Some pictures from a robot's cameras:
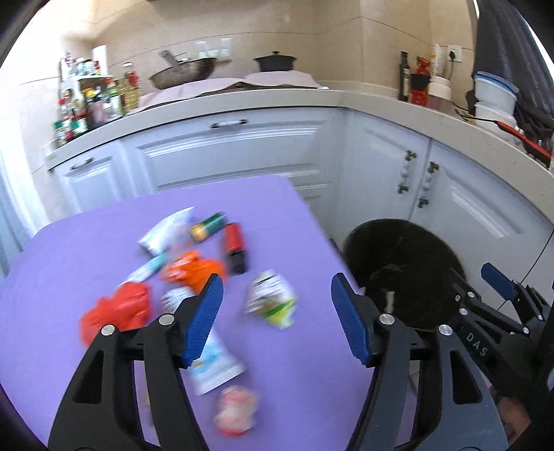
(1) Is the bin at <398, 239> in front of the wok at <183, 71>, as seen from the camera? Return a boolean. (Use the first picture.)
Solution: true
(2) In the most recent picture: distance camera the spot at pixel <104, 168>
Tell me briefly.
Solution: 56 cm from the camera.
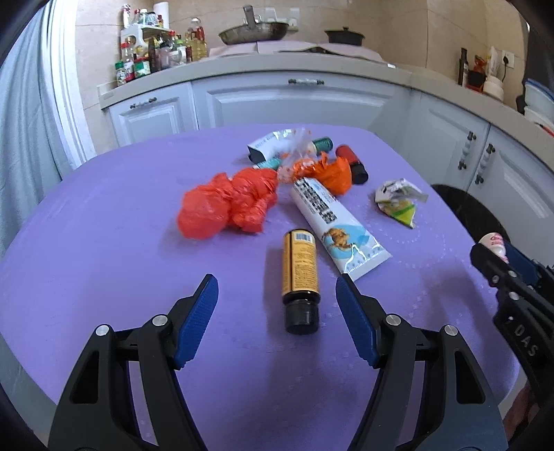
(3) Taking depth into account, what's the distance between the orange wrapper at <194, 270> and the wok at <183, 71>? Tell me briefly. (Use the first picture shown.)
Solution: Somewhere around 80 cm.
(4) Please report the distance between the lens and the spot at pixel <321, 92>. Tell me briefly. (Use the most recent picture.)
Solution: I'd estimate 61 cm.
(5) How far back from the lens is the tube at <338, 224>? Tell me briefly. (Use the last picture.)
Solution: The tube at <338, 224> sits about 16 cm away.
